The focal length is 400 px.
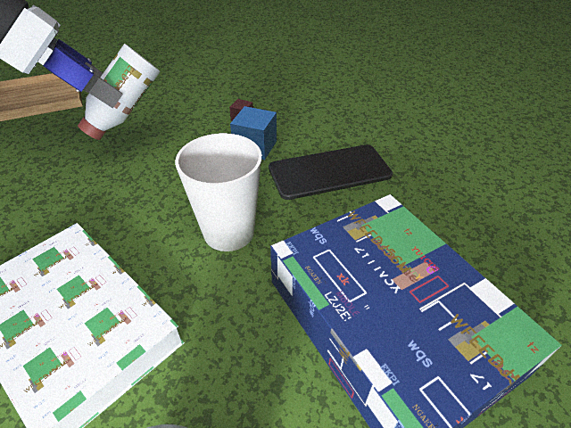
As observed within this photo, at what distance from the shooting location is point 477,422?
12.76 inches

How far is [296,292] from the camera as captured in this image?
1.181 feet

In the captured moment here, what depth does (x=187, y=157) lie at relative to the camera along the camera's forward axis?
41.2 centimetres

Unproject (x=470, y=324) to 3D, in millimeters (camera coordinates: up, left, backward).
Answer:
(-88, -147, -321)

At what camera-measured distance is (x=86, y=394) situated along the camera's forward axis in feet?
1.012

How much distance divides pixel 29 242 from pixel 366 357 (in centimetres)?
39.1

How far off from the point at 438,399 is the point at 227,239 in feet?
0.813

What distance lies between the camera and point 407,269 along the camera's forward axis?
14.14 inches

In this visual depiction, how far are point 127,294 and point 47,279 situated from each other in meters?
0.082

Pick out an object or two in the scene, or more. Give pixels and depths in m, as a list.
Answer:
- phone (328, 171): 0.538 m
- cup (226, 201): 0.384 m
- bottle (126, 81): 0.478 m
- box (405, 318): 0.324 m

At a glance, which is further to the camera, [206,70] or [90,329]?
[206,70]

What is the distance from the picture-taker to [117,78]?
47.5 cm

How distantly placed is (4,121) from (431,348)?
69.0cm

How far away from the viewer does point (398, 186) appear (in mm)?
529

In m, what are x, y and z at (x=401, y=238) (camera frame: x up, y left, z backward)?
(-0.023, -0.110, -0.386)

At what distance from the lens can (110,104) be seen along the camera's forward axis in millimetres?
474

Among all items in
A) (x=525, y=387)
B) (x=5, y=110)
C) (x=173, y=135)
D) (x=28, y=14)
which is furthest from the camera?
(x=5, y=110)

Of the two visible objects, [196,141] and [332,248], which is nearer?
[332,248]
